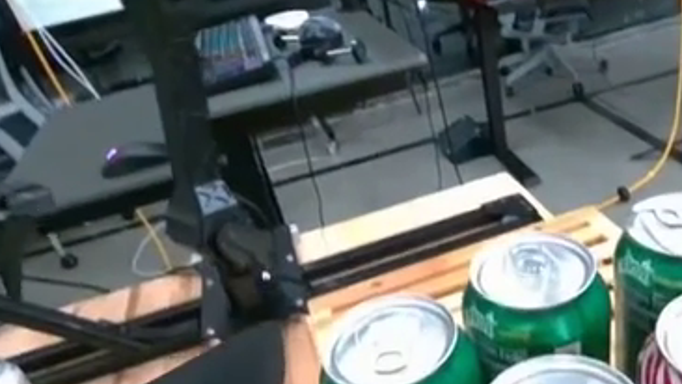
Work out how far the surface at (x=528, y=82) is from the surface at (x=623, y=163).
(A) 0.29 metres
(B) 0.58 metres
(C) 1.16 metres
C
Between the surface at (x=321, y=105) and the surface at (x=304, y=32), which is nearer the lens?
(A) the surface at (x=304, y=32)
(B) the surface at (x=321, y=105)
B
The surface at (x=528, y=82) or the surface at (x=131, y=258): which one is farther away from the camera?
(A) the surface at (x=131, y=258)
(B) the surface at (x=528, y=82)
B
Can you estimate how far the surface at (x=131, y=258) is from the surface at (x=321, y=105)?
(A) 1.97 metres
(B) 4.69 metres
(C) 3.04 metres
A
Estimate the camera's range to the surface at (x=666, y=329).
(A) 0.31 metres
(B) 0.20 metres
B
Give the depth of the surface at (x=600, y=181) relative to the camera.
(A) 2.42 metres
(B) 3.77 metres
(C) 1.00 metres
(D) 1.56 metres
A
